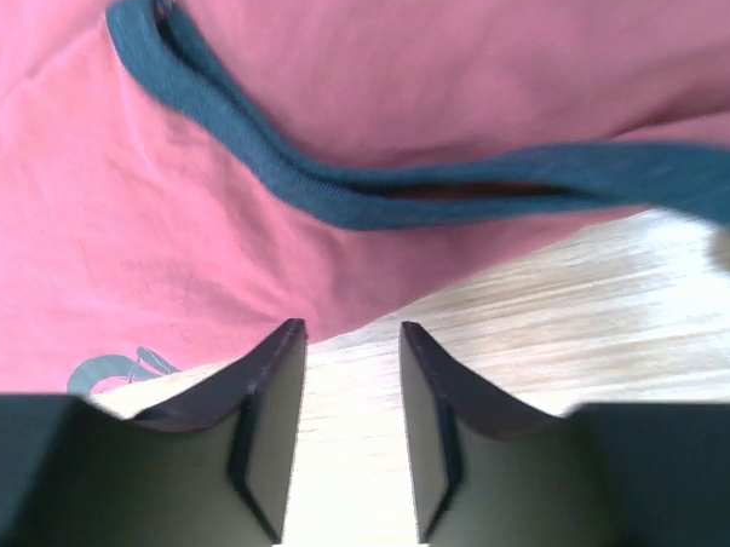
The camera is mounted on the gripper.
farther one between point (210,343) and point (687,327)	point (210,343)
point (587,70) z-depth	5 in
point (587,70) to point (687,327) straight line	3 in
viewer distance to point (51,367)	9 in
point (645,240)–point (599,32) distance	2 in
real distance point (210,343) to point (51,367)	4 in
